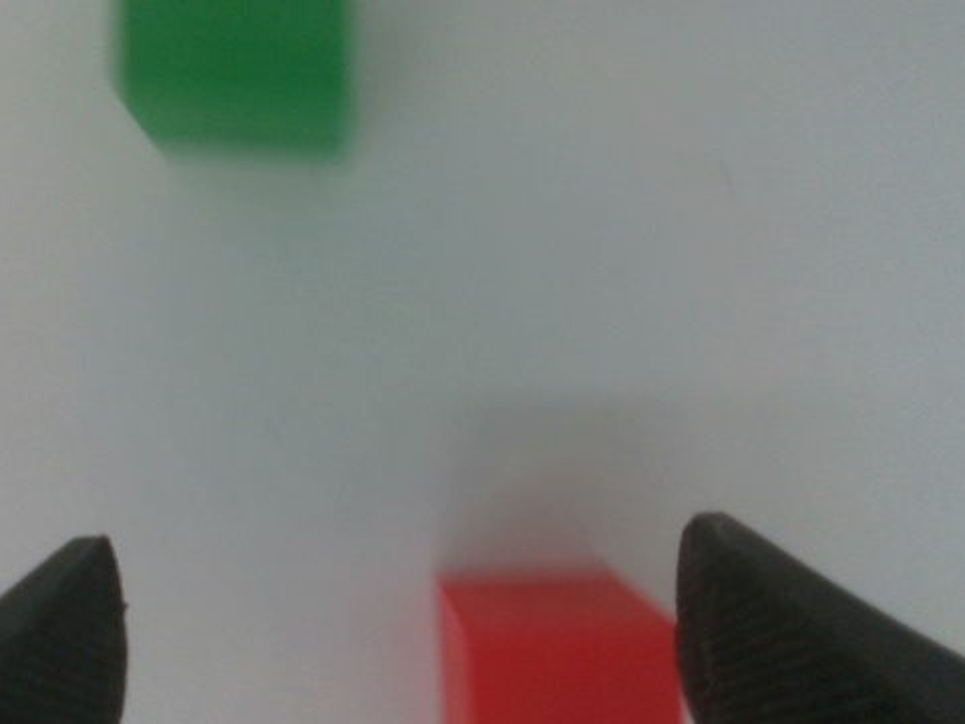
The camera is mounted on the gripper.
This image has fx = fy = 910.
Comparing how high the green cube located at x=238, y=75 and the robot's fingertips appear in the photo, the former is higher.
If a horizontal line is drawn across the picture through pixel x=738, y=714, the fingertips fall above it.
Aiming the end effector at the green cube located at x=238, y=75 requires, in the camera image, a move up.
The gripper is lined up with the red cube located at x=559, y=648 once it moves 3.0 centimetres to the right and 4.0 centimetres down.
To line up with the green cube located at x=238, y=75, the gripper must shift left.
